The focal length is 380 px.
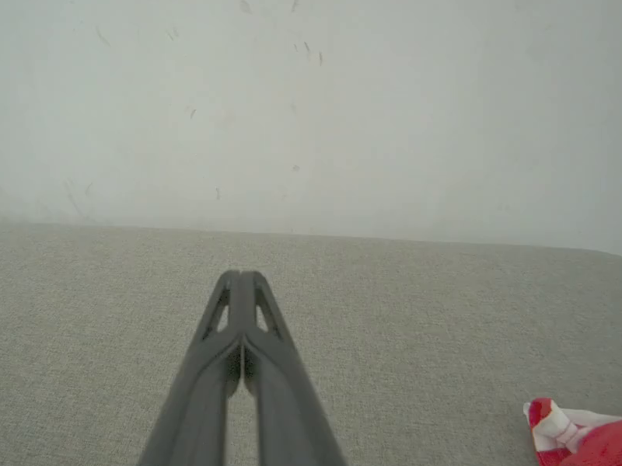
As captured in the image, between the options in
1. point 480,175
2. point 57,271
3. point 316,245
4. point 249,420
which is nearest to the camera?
point 249,420

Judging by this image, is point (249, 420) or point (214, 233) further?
point (214, 233)

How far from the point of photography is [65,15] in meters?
0.463

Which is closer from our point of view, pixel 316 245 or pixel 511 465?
pixel 511 465

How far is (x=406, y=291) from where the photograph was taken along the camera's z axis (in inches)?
15.43

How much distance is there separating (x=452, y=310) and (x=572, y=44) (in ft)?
1.230

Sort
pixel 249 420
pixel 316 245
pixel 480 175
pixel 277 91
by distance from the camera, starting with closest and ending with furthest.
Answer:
pixel 249 420
pixel 316 245
pixel 277 91
pixel 480 175

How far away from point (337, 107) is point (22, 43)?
457 millimetres

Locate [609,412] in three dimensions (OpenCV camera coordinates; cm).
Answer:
(20.5, 12.4, 29.2)

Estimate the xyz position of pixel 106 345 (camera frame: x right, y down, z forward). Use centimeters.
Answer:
(-16.3, 9.1, 28.5)

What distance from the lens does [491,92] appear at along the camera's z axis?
536mm

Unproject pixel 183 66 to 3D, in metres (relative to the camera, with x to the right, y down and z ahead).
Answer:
(-0.173, -0.230, 0.504)

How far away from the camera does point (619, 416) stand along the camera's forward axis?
0.951ft

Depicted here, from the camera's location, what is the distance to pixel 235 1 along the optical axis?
466 mm

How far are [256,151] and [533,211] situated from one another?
42.5 cm

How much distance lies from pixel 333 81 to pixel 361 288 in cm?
29.0

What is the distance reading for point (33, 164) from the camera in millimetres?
580

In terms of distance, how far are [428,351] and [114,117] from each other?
0.520 m

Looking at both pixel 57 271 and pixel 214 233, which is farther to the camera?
pixel 214 233

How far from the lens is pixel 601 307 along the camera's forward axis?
1.320ft

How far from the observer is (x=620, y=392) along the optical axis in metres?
0.309

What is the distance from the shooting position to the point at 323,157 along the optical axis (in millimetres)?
580

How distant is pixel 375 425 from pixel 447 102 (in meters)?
0.433
